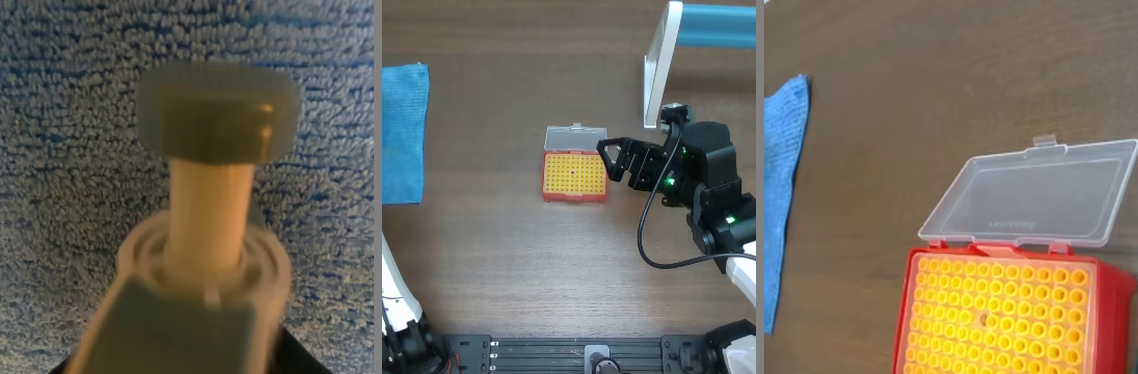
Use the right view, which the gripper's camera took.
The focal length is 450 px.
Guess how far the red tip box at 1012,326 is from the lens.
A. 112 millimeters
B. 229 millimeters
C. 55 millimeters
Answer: B. 229 millimeters
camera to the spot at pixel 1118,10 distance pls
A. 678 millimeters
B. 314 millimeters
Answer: B. 314 millimeters
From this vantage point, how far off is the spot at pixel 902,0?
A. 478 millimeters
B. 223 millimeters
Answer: A. 478 millimeters
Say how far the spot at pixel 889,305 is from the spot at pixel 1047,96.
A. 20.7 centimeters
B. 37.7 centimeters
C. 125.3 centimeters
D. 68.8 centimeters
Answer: A. 20.7 centimeters
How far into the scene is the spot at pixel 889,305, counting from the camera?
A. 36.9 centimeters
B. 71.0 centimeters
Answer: A. 36.9 centimeters
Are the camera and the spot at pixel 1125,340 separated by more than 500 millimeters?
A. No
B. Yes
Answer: A. No
